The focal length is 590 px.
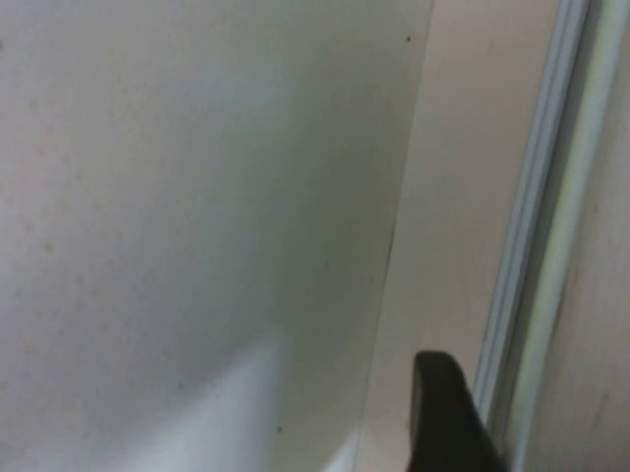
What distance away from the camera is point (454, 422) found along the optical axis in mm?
83
